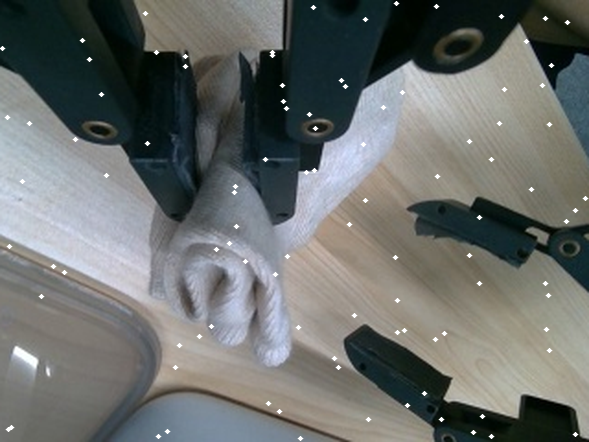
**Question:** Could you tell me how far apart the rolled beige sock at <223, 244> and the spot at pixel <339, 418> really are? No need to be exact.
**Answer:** 21 centimetres.

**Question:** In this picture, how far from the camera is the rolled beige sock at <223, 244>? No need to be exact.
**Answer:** 8 centimetres.

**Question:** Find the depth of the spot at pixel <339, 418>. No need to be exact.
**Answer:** 25 centimetres.

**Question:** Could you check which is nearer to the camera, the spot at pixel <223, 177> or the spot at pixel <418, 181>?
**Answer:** The spot at pixel <223, 177>.

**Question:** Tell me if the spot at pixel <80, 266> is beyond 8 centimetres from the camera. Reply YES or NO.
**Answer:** YES.

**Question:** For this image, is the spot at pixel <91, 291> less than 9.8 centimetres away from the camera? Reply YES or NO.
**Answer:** NO.

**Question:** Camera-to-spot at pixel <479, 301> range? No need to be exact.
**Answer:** 25 centimetres.

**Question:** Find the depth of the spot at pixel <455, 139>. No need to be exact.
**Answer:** 19 centimetres.

